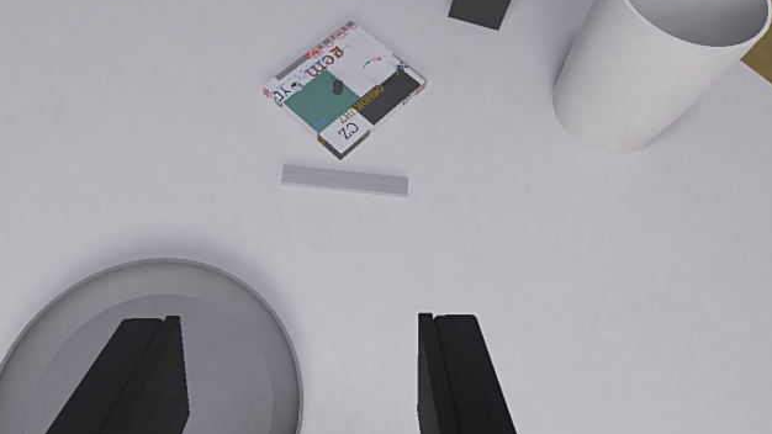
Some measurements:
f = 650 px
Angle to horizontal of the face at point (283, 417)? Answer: ~30°
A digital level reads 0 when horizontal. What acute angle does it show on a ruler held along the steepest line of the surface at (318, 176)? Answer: ~0°
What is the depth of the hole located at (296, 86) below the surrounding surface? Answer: ~0.4 cm
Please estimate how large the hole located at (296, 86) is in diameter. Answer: ~0.7 cm
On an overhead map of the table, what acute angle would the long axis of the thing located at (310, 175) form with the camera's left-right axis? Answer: ~3°
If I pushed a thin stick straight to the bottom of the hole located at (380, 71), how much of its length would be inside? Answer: ~0.3 cm
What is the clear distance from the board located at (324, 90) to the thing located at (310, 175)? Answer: ~0.9 cm
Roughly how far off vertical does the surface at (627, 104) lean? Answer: ~3°
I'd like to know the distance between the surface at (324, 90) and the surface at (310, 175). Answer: ~5.7 cm
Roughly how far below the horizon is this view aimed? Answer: ~64°
